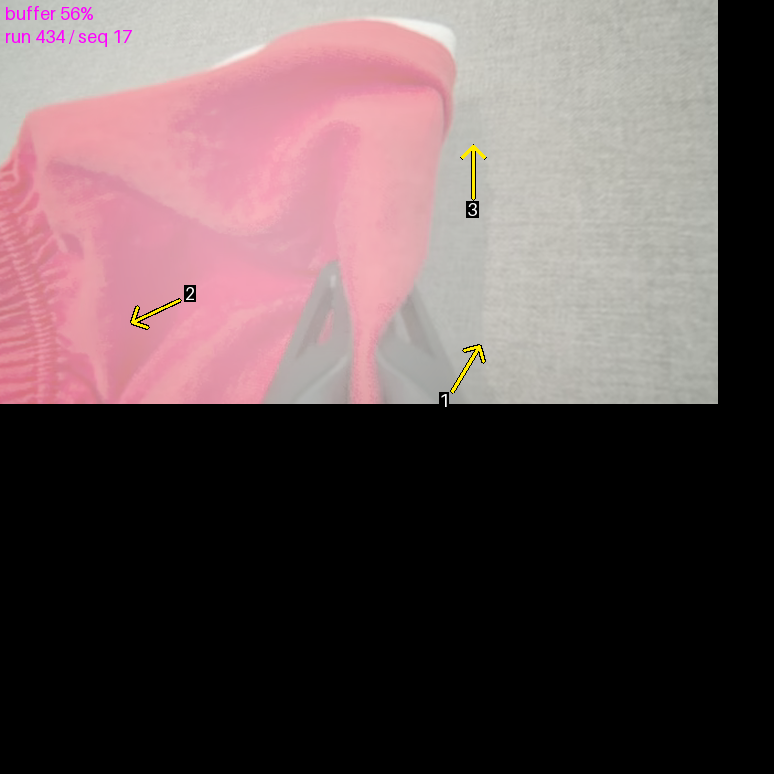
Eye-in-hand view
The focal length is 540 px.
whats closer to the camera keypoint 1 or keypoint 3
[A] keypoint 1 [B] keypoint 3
[A] keypoint 1
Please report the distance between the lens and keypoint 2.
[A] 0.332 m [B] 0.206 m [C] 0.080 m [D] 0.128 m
[D] 0.128 m
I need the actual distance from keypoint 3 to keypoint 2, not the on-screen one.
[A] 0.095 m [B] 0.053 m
[A] 0.095 m
